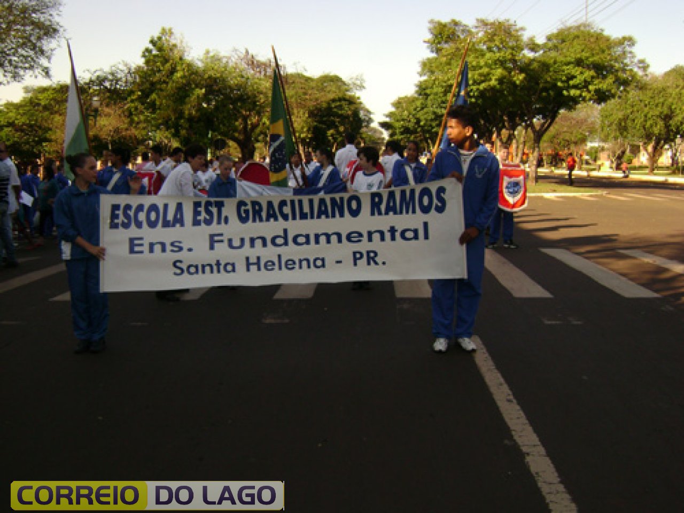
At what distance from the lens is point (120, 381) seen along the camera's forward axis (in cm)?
518

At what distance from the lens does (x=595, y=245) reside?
42.7 ft

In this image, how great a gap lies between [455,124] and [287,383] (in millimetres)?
2517

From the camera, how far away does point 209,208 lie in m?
5.96

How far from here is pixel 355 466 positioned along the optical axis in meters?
3.69

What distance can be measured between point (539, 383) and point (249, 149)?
37954mm

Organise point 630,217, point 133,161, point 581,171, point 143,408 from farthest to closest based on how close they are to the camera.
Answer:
point 581,171, point 133,161, point 630,217, point 143,408

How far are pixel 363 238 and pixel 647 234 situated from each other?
35.7 ft

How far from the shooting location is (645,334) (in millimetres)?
6457

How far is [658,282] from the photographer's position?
923cm

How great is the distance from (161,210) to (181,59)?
3244cm

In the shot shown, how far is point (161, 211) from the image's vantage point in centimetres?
589

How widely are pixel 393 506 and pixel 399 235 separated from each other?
9.88 ft

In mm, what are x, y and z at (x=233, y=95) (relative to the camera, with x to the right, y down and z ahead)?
(-6032, -8907, 37062)

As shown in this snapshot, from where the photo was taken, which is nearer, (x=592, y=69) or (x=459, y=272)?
(x=459, y=272)

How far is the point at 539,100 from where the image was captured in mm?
36250

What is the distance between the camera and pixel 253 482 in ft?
11.6

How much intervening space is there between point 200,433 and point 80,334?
2333mm

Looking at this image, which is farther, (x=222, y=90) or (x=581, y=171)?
(x=581, y=171)

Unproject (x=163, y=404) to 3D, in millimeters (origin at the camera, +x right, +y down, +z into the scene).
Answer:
(-1250, 1037, 4672)

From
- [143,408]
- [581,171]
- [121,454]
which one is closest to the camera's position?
[121,454]

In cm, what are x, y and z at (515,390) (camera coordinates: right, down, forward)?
(127, 98, 489)
